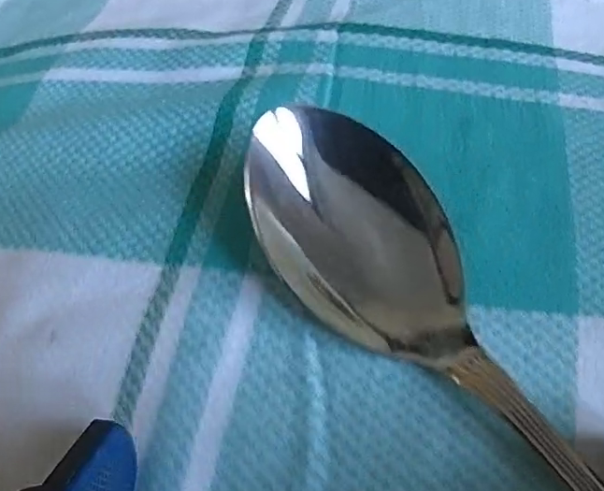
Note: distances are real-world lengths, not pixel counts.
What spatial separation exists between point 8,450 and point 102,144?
0.095 metres

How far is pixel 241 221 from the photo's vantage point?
148 mm

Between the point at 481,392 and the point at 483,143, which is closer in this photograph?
the point at 481,392

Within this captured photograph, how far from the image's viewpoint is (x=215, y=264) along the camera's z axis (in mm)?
141

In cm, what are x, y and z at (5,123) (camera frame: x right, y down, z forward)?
(-10.8, -4.4, 18.7)

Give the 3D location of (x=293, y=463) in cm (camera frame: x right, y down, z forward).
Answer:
(-0.3, 4.4, 11.2)

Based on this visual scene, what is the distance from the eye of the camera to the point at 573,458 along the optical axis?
10.3 centimetres

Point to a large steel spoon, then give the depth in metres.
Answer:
[351, 242], 0.131 metres

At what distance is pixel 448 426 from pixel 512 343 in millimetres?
24

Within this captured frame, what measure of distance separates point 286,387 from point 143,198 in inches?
2.71

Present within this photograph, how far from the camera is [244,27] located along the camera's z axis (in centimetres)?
19.6

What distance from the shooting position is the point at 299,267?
128 millimetres

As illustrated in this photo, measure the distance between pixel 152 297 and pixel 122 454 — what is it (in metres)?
0.042

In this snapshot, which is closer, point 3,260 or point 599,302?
point 599,302

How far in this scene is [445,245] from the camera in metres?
0.130

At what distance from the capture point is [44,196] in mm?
163

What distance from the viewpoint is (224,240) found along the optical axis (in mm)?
145

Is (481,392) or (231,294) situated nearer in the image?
(481,392)

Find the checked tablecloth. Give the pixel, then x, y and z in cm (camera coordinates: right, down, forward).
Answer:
[4, 242], at (-8.9, -0.1, 15.6)
